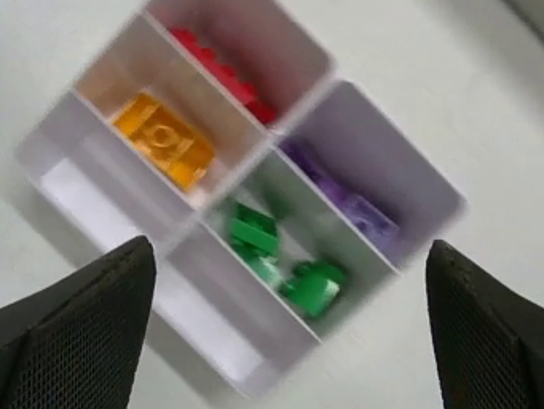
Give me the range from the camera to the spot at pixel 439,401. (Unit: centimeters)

43.2 cm

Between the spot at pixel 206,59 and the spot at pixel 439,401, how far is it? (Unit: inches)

11.0 in

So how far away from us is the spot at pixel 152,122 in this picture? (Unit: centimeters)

39.6 cm

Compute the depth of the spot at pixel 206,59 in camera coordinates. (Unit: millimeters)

378 mm

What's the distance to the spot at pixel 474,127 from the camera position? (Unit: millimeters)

473 mm

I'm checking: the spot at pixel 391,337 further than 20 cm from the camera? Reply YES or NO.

YES

